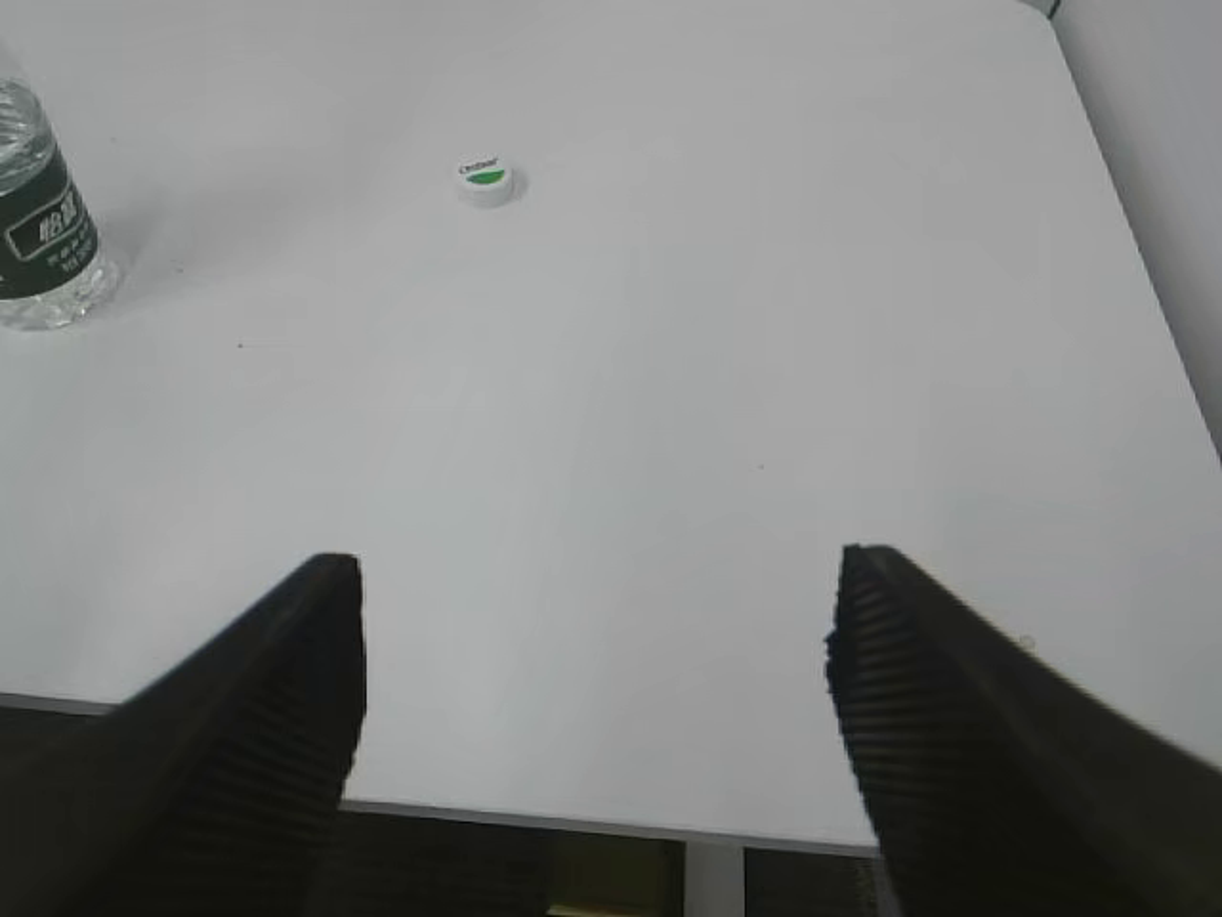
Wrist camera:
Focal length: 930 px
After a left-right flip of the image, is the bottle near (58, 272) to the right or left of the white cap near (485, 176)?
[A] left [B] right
B
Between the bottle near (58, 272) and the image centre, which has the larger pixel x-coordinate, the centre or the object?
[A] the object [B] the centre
B
